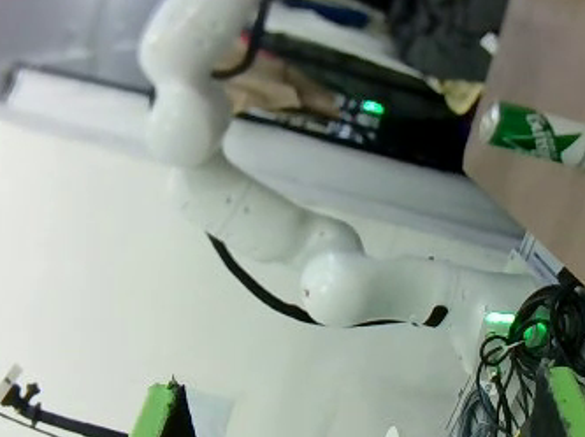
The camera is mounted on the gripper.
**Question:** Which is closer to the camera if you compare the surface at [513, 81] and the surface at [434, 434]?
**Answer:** the surface at [513, 81]

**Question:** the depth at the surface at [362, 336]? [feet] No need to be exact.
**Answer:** 6 ft

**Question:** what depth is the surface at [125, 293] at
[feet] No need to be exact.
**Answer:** 6 ft

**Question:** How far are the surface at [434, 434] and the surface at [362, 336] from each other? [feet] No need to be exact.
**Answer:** 2 ft

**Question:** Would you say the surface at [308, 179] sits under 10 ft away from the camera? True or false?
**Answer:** true

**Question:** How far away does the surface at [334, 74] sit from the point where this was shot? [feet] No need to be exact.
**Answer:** 5 ft

